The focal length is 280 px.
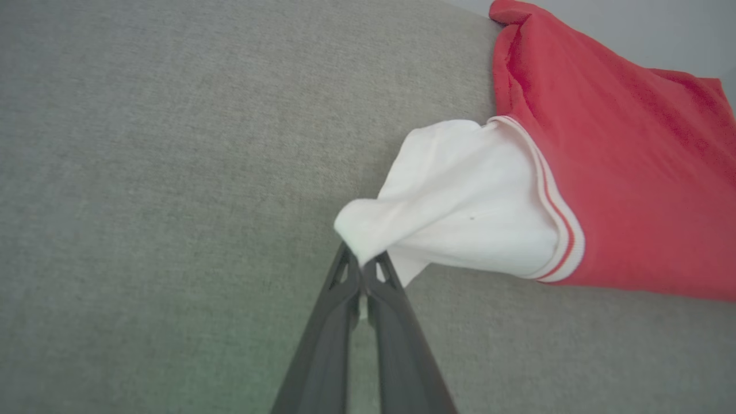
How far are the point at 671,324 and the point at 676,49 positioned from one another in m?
0.533

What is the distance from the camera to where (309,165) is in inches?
6.55

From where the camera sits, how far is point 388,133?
0.612 feet

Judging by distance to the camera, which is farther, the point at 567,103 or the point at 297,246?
the point at 567,103

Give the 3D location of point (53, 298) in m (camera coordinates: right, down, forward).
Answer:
(-0.143, 0.046, 0.121)

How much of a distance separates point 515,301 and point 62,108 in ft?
0.940

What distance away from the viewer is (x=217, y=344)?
0.413 ft

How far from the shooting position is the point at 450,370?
141 millimetres

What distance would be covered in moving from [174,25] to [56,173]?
0.127m

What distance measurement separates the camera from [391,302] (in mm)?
72

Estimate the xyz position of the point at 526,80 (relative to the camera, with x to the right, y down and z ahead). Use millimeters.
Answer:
(123, -91, 215)

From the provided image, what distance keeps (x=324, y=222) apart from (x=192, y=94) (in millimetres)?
118

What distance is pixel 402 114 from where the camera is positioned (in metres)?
0.196

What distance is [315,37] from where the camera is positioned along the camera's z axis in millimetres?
214

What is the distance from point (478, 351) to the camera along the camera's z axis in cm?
14.7

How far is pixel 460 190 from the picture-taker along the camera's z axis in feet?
0.436

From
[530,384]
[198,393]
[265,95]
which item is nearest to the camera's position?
[198,393]

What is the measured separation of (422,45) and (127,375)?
27.8 centimetres

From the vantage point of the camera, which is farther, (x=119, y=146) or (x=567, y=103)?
(x=567, y=103)

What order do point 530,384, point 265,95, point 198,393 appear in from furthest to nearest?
point 265,95 > point 530,384 > point 198,393

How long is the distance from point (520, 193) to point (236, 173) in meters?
0.153

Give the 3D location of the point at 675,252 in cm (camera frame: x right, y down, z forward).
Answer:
(19.6, 3.5, 17.0)
